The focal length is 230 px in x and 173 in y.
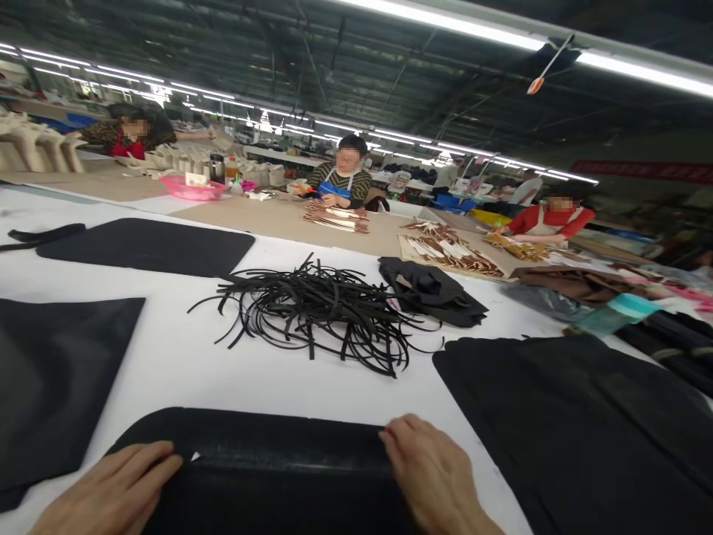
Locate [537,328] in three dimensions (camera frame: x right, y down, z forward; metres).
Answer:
(0.542, 0.243, 0.769)

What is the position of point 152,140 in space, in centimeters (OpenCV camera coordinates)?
(-156.3, -128.7, 154.9)

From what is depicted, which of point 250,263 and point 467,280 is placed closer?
point 250,263

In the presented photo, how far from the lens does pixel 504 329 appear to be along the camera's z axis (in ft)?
2.339

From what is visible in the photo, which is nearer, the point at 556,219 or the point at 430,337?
the point at 430,337

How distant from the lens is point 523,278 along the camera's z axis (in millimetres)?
876

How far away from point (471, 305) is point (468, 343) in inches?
6.16

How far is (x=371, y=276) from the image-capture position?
0.759 m

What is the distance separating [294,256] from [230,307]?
1.046 feet

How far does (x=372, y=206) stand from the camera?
216.0cm

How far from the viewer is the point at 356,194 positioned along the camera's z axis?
148.6 centimetres

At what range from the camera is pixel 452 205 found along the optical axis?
200.51 inches

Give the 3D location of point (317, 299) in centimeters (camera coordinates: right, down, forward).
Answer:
(-8.8, 9.3, 50.7)

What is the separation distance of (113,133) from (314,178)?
145.0 centimetres

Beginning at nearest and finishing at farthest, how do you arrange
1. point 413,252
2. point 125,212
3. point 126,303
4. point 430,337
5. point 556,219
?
point 126,303 → point 430,337 → point 125,212 → point 413,252 → point 556,219

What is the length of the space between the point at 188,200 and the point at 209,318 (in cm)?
91.0

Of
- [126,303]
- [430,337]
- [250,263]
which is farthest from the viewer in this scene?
[250,263]

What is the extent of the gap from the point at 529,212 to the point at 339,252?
6.291 ft

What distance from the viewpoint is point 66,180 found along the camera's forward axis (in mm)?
886

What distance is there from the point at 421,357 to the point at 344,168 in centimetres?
140.4

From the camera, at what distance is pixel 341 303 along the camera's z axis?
0.495 meters

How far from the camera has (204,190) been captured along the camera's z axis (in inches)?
39.76

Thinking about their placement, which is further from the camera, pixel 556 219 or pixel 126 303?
pixel 556 219
